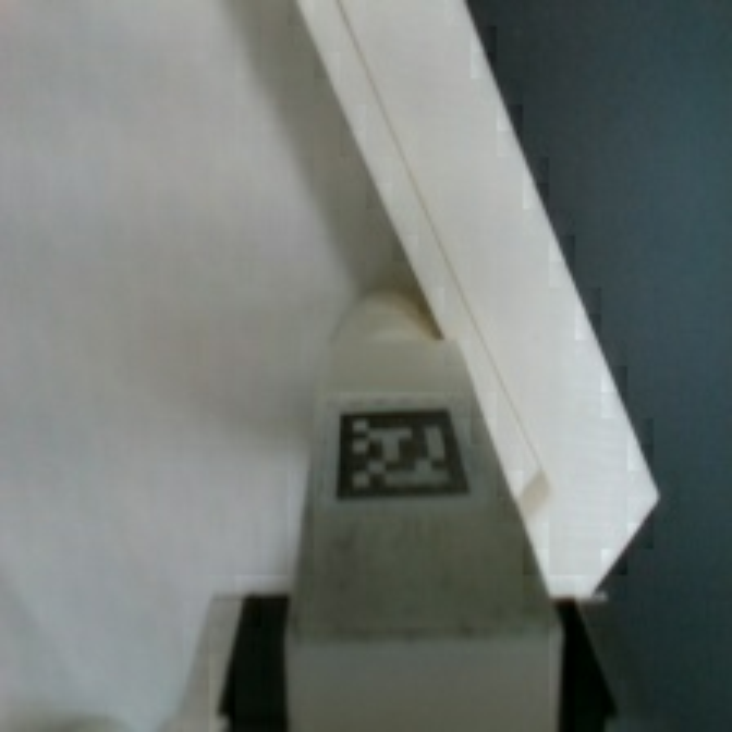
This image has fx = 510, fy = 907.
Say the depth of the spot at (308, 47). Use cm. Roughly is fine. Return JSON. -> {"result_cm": 13}
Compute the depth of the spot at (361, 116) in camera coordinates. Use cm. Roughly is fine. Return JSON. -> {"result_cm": 11}
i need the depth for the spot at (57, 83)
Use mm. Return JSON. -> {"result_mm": 133}
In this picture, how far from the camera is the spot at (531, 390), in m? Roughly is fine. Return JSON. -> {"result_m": 0.12}
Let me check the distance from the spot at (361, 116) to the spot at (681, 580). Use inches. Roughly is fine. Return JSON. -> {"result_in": 5}
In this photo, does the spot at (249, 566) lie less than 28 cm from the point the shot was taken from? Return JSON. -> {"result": true}
